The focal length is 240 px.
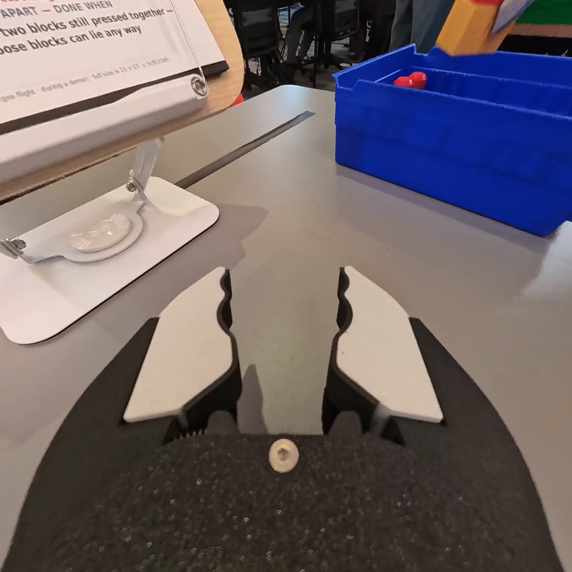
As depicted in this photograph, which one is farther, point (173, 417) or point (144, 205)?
point (144, 205)

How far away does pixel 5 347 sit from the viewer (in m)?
0.202

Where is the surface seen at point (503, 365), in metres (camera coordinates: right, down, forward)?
(0.158, 0.058, 0.177)

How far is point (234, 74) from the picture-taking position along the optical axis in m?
0.215

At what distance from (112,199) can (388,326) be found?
1.236 feet

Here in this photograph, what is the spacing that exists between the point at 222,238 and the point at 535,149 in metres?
0.302

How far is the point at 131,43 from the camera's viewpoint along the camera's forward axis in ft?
0.530

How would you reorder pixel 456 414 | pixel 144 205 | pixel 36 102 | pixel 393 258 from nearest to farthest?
1. pixel 456 414
2. pixel 36 102
3. pixel 393 258
4. pixel 144 205

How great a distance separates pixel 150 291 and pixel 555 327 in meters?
0.348

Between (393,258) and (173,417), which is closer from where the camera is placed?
(173,417)

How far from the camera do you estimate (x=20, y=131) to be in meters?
0.123

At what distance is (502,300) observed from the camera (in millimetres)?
210

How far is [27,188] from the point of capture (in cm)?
14.4

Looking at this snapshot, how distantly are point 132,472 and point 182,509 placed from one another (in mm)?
12

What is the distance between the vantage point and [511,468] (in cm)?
5.0

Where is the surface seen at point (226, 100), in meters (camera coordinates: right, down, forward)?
(-0.052, -0.162, 0.213)

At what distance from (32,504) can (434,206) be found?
0.362m

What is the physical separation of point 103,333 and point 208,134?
40.0 centimetres

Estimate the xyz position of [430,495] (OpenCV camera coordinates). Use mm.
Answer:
(26, 38, 44)

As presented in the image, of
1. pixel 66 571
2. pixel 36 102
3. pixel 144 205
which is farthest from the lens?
pixel 144 205

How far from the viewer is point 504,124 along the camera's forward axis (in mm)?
214

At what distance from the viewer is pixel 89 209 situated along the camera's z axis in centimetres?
30.9

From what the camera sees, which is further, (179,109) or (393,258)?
(393,258)
